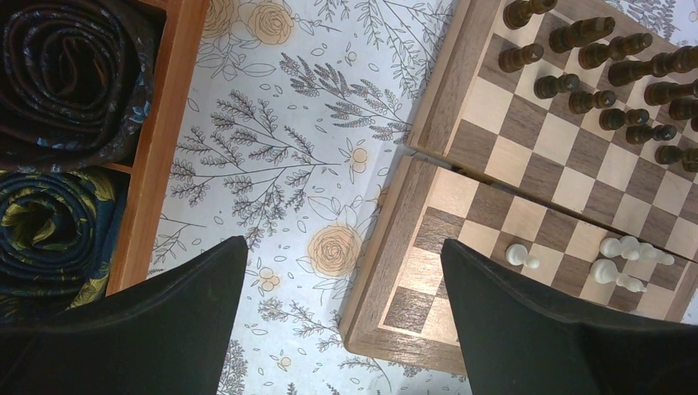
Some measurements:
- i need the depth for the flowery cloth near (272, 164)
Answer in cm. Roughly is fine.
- It's 24 cm away.
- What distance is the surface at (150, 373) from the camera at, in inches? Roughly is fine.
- 3 in.
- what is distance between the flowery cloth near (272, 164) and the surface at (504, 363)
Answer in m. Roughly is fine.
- I'd say 0.19 m.
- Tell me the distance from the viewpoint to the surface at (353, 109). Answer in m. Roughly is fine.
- Looks like 0.25 m.
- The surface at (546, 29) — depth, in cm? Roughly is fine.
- Around 24 cm.
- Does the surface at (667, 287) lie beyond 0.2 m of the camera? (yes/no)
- Yes
